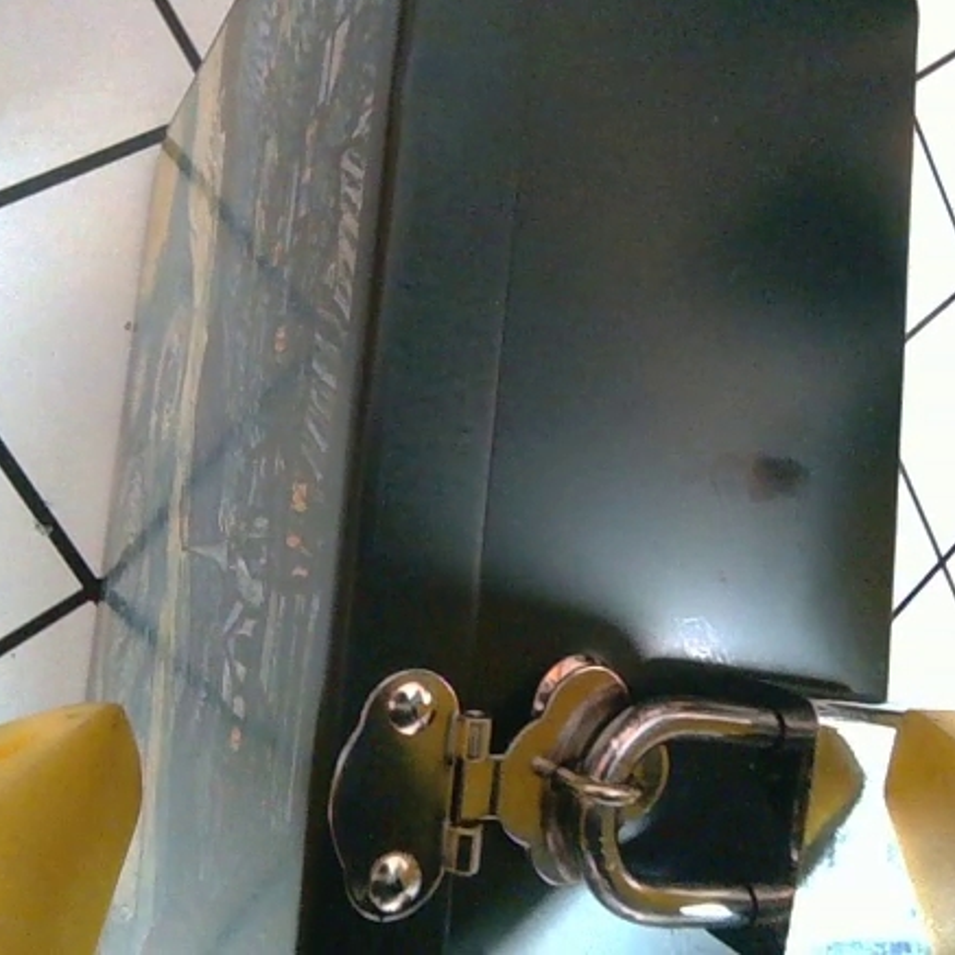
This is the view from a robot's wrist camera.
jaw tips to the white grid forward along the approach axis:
6.9 in
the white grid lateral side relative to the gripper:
left
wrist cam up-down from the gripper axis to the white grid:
up 2.4 in
